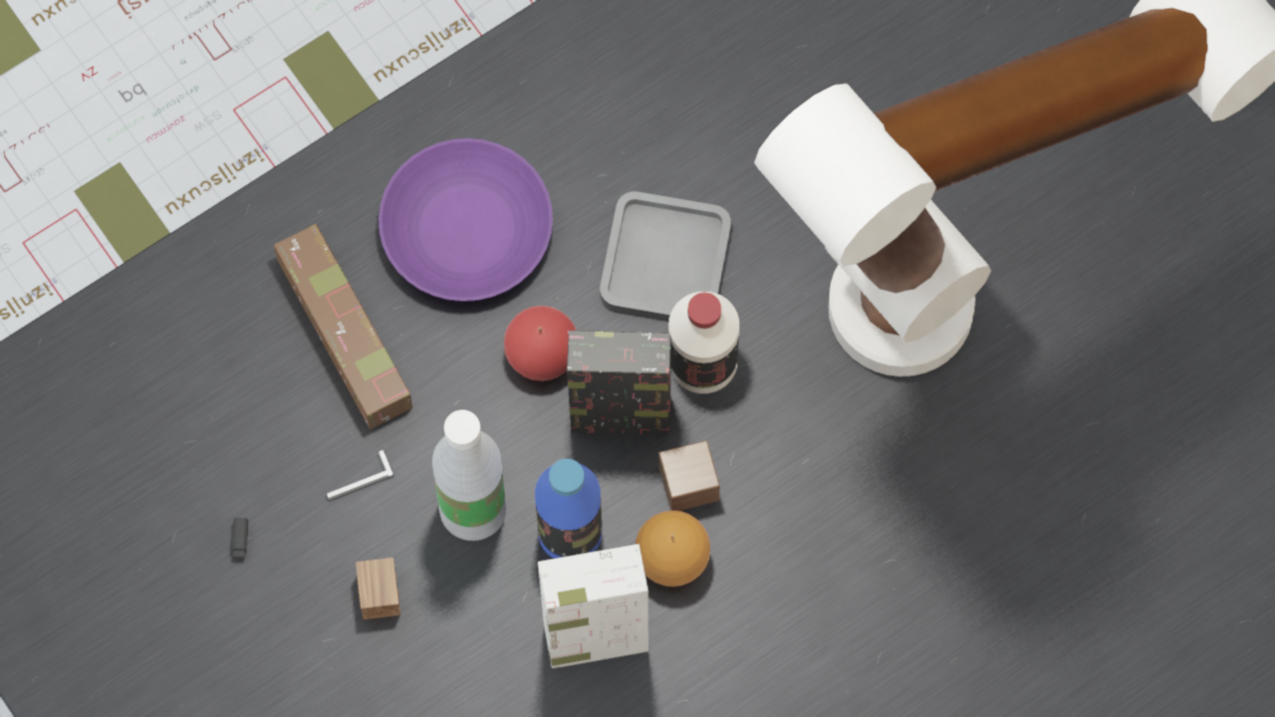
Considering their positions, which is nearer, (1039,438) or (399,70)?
(1039,438)

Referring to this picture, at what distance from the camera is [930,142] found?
3.571 metres

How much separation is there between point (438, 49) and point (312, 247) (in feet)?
2.696

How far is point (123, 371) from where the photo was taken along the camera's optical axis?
158.34 inches

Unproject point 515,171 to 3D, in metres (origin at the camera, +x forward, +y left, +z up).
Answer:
(4.066, 0.112, 0.172)

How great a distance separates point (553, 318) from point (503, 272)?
92 mm

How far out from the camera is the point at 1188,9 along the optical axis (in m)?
3.701

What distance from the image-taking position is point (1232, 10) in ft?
12.126

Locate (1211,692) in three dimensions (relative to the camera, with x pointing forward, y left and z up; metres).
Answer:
(3.916, -0.509, -0.296)

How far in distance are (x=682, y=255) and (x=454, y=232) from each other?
0.211 meters

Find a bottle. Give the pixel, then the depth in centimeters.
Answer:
(468,479), 382.1 centimeters

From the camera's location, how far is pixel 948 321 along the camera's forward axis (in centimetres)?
399.7

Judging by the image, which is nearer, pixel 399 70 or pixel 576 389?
pixel 576 389

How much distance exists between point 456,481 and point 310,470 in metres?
0.216

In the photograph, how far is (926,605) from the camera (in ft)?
12.939

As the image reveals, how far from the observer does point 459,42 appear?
480.5cm

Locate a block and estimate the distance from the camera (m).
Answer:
(688, 476), 3.938 m

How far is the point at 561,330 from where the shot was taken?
3971 millimetres
